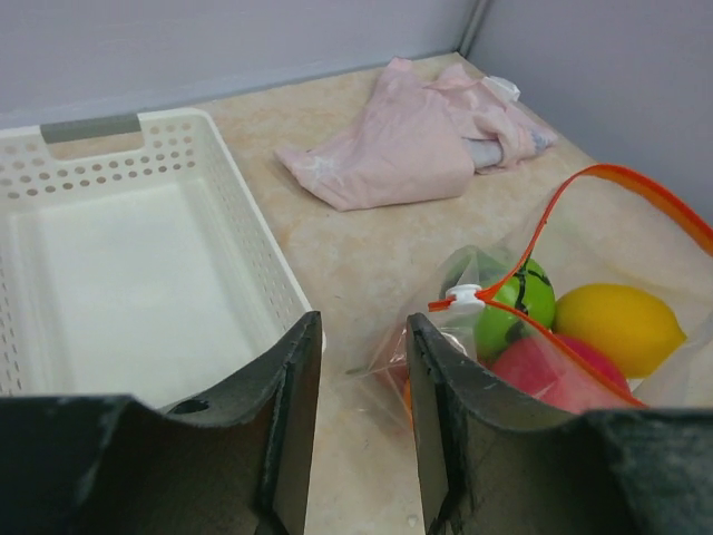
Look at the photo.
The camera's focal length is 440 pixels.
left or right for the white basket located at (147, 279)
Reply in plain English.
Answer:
Relative to the end effector, the white basket located at (147, 279) falls on the left.
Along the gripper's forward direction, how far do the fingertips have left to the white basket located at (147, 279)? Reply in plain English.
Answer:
The forward distance from the fingertips along the tool axis to the white basket located at (147, 279) is 167 millimetres.
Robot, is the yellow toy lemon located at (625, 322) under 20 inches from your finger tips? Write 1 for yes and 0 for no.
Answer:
1
